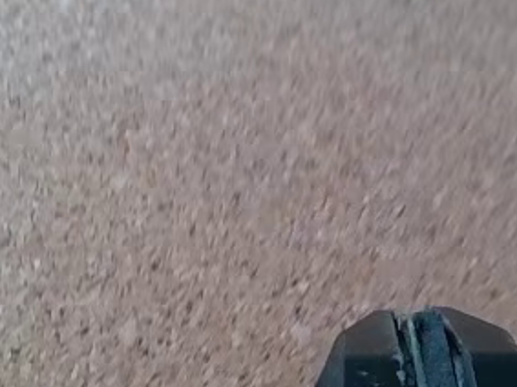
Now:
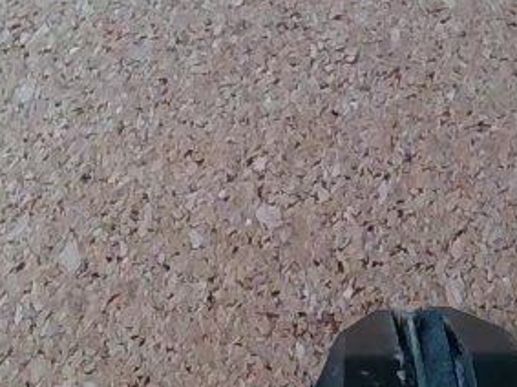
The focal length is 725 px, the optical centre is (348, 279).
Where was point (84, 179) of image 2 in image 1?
[153, 268]
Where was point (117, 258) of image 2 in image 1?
[167, 342]
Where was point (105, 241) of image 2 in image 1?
[159, 325]
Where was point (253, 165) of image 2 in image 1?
[296, 285]
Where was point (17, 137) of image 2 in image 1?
[104, 218]
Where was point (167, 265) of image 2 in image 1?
[207, 357]
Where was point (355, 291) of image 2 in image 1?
out of view
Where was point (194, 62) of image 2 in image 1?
[265, 186]
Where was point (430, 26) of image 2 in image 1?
[468, 196]
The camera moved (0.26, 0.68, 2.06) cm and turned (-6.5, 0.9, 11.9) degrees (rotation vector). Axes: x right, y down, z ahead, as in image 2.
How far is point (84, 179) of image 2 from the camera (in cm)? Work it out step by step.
Same point in image 1: (153, 268)
Lens distortion: small
With the camera's turn undone = (153, 268) rotated by (6.5, -0.9, -11.9) degrees = (133, 228)
Disparity in x = 133 - 84 = 49 px
Pixels from centre = 133 - 348 = -215 px
Depth = (focal length × move right - pixels from centre × move ahead) / disparity = (725 × 0.26 - (-215) × 2.06) / 49 = (188.5 - (-442.9)) / 49 = 631.4 / 49 = 12.9 cm
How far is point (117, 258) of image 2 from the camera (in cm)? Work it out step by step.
Same point in image 1: (167, 342)
Lens distortion: small
With the camera's turn undone = (167, 342) rotated by (6.5, -0.9, -11.9) degrees = (164, 297)
Disparity in x = 164 - 117 = 47 px
Pixels from centre = 164 - 348 = -184 px
Depth = (focal length × move right - pixels from centre × move ahead) / disparity = (725 × 0.26 - (-184) × 2.06) / 47 = (188.5 - (-379.04)) / 47 = 567.54 / 47 = 12.1 cm
